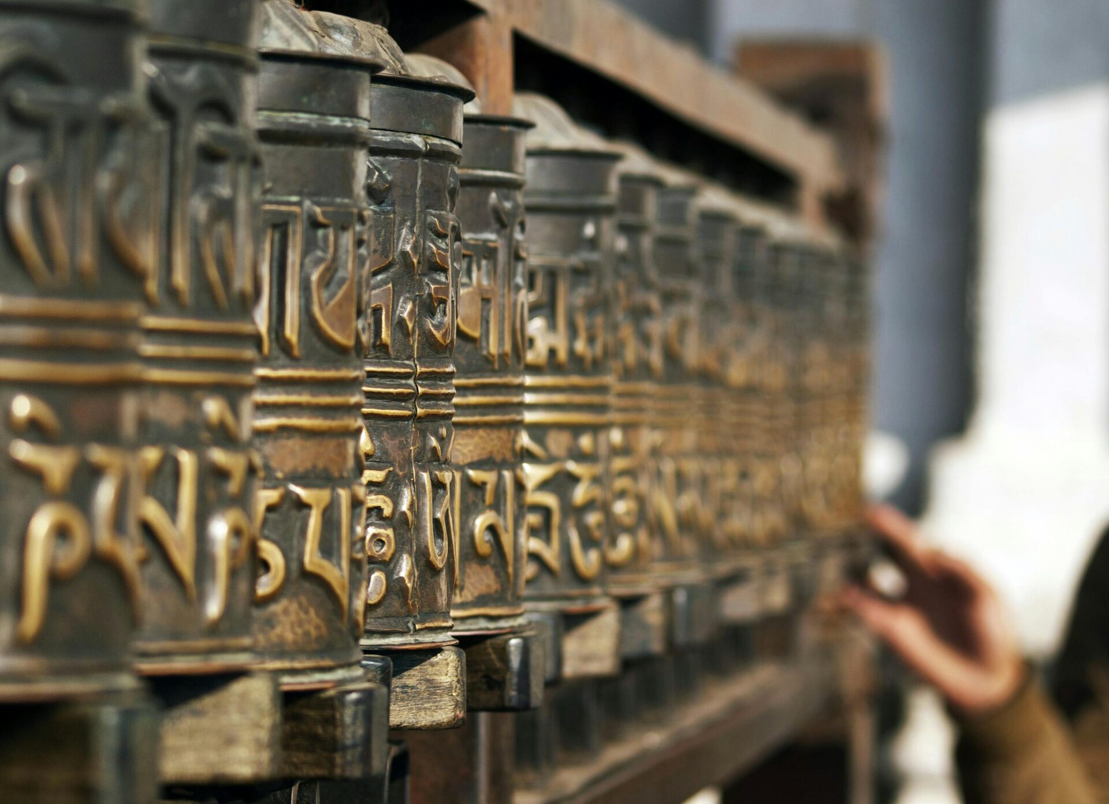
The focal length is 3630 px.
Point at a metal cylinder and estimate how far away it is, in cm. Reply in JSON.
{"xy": [312, 366], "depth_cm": 143.3}
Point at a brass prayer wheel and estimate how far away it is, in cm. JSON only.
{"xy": [412, 378], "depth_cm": 156.9}
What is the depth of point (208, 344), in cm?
133.7
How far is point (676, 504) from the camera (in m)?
2.267
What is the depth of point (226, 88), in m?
1.342
